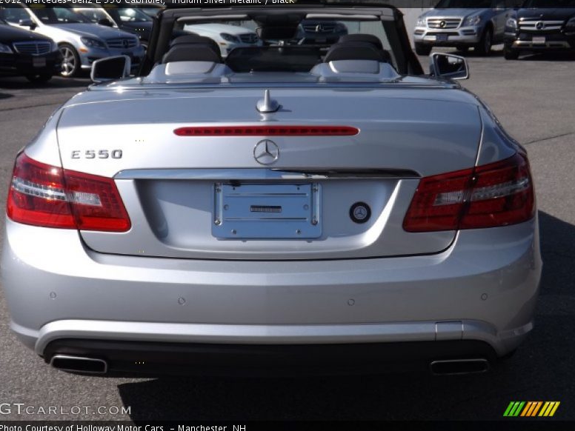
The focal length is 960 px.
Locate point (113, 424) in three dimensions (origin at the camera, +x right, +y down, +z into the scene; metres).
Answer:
(-0.65, 0.78, 3.60)

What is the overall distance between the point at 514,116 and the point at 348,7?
7851 mm

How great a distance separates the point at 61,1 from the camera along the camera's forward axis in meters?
22.1

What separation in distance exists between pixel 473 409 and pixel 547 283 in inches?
72.2

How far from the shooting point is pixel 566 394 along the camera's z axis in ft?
12.6

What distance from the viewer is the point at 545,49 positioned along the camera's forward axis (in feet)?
75.3

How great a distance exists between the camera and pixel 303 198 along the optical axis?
121 inches

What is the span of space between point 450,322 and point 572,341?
1590mm

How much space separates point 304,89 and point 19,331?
1.33m

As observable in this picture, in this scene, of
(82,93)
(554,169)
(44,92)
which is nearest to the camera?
(82,93)

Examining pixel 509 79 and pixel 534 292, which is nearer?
pixel 534 292

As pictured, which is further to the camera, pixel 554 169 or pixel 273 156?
pixel 554 169

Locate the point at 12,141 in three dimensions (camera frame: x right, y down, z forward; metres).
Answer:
(-3.12, -0.84, 10.88)

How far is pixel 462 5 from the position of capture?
85.0 ft

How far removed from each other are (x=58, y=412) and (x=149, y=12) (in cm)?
2332

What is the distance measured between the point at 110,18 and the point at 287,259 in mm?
20621

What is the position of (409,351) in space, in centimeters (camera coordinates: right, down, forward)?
(39, 43, 308)

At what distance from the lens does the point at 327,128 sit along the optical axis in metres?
3.09

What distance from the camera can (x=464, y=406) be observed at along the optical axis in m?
3.77

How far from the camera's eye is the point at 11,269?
3268 millimetres

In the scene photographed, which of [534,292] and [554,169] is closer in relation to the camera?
[534,292]

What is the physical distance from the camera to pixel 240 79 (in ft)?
13.5

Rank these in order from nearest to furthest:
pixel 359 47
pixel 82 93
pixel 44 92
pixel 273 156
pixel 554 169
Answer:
pixel 273 156 < pixel 82 93 < pixel 359 47 < pixel 554 169 < pixel 44 92
